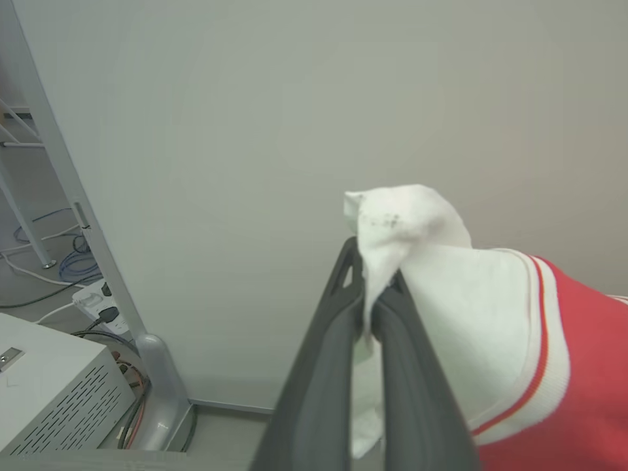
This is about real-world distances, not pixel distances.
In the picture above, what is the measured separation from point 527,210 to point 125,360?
79.5 centimetres

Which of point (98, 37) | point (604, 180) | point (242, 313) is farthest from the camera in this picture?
point (242, 313)

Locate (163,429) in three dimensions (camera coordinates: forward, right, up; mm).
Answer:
(554, -246, -319)

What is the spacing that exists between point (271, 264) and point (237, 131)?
0.143 meters

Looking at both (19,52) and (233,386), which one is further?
(233,386)

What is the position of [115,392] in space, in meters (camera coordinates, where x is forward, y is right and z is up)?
(0.620, -0.359, -0.285)

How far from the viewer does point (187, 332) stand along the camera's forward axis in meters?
0.453

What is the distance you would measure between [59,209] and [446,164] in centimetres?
154.1

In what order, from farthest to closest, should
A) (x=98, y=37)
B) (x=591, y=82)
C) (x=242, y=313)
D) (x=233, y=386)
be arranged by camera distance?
(x=233, y=386), (x=242, y=313), (x=98, y=37), (x=591, y=82)

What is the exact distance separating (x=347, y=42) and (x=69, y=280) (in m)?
1.065

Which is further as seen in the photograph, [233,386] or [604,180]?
[233,386]

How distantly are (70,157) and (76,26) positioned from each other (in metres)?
0.129

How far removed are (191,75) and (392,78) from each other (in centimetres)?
16.0

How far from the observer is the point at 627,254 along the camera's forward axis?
0.258 metres

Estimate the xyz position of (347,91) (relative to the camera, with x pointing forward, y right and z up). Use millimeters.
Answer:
(242, 26, 112)

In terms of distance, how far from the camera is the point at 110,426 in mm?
617

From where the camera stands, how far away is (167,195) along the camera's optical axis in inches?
13.23

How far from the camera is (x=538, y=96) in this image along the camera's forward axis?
21.2 cm

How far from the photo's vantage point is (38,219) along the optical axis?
1266mm

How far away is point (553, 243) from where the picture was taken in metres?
0.269

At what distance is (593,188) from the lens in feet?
0.772

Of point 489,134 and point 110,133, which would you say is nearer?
point 489,134

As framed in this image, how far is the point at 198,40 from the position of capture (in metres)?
0.249
